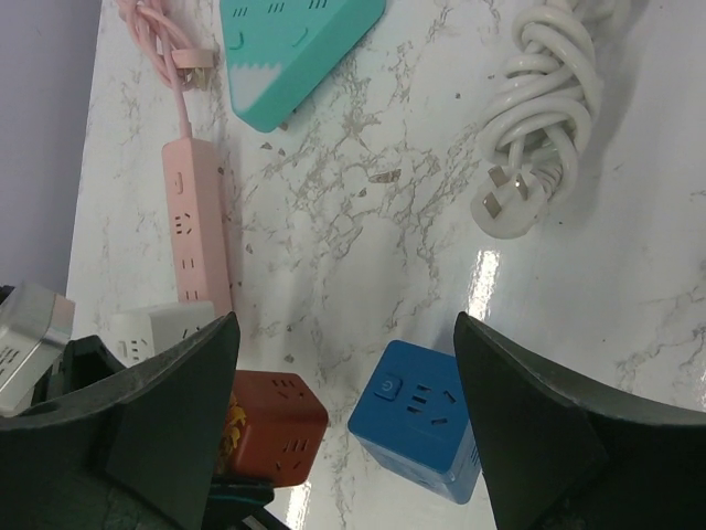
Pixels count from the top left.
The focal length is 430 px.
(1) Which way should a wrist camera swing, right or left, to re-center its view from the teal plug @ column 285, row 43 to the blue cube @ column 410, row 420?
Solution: Right
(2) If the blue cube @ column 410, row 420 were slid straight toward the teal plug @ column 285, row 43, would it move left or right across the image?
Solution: Left
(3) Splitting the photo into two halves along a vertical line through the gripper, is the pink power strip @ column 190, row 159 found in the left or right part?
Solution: Left
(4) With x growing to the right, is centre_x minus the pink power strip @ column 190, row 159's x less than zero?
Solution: No
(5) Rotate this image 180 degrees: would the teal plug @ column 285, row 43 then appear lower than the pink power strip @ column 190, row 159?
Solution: Yes
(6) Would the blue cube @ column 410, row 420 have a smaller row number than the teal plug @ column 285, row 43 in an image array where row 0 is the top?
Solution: No
